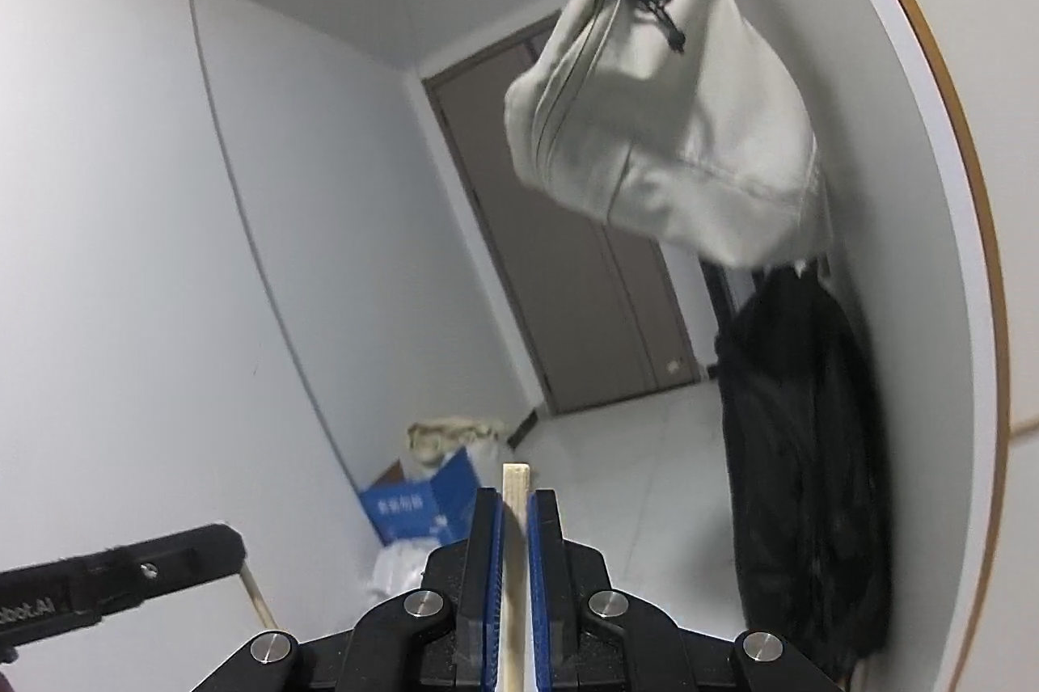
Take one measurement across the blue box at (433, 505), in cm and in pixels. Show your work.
Physical size ≈ 35.3 cm
Edges: (376, 530), (479, 486)
Apparent size = √((479 - 376)² + (530 - 486)²) = 112 px
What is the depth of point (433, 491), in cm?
136.3
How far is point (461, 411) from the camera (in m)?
2.133
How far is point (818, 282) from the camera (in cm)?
36.4
